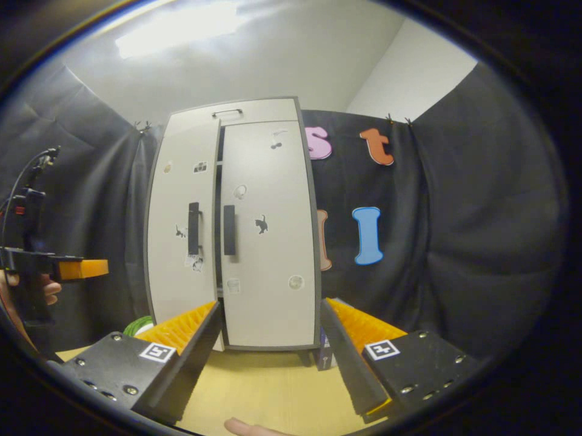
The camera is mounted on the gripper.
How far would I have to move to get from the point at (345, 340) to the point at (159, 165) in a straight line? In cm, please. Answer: ~70.2 cm
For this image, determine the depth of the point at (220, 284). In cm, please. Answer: About 46.6 cm.
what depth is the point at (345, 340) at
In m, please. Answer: About 0.084 m from the camera.
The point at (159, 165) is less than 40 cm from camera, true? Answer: nope
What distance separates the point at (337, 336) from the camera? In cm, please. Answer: About 9.8 cm.
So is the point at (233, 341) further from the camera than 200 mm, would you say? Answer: yep
